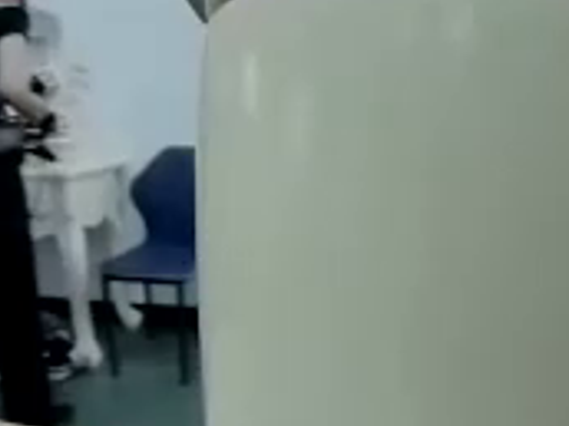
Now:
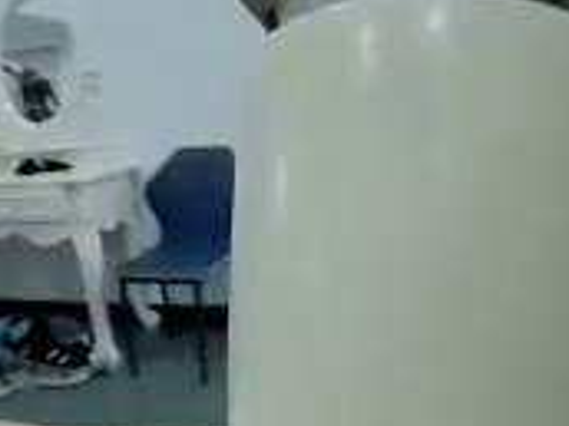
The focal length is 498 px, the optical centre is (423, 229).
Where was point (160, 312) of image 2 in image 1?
[142, 311]
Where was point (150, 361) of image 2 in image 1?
[132, 361]
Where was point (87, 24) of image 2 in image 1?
[77, 17]
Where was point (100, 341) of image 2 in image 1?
[81, 338]
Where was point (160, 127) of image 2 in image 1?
[148, 125]
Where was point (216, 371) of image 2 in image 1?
[195, 370]
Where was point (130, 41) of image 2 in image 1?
[121, 36]
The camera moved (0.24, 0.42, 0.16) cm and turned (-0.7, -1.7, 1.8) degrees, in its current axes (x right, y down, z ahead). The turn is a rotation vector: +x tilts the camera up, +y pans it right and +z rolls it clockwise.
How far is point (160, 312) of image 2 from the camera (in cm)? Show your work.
Same point in image 1: (142, 311)
Lens distortion: too large to triangulate
Depth: about 212.9 cm
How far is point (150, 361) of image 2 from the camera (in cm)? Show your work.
Same point in image 1: (132, 361)
Lens distortion: too large to triangulate
Depth: about 183.8 cm
